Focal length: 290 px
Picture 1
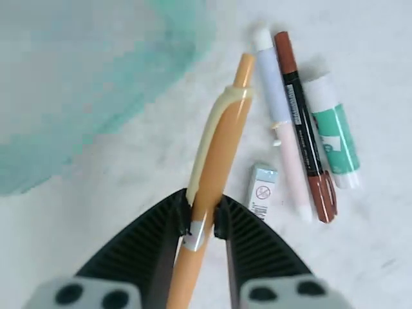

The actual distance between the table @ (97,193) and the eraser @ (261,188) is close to 5 inches.
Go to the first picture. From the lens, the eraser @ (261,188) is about 8 inches away.
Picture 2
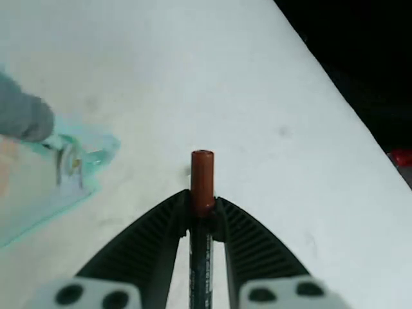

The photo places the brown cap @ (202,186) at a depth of 5 inches.
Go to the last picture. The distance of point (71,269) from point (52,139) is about 5 inches.
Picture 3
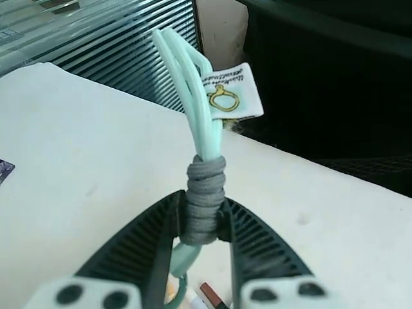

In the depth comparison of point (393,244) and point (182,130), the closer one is point (393,244).
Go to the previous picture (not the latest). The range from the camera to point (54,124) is 11 inches.
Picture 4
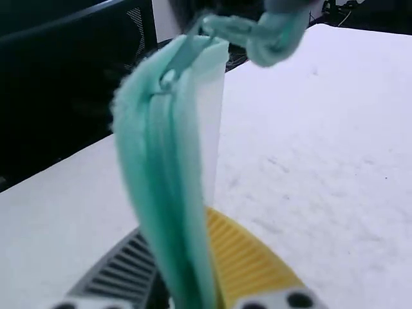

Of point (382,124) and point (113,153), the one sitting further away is point (113,153).
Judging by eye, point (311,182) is 14 inches from the camera.
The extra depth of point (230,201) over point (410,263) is 4 inches.
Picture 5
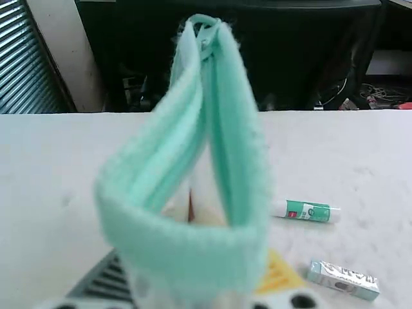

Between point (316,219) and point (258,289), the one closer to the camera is point (258,289).
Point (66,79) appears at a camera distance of 49 inches.
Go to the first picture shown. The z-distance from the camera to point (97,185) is 8 inches.
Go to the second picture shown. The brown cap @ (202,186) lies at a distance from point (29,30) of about 11 inches.
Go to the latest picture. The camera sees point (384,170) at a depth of 16 inches.
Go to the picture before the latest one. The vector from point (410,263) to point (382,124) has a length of 8 inches.
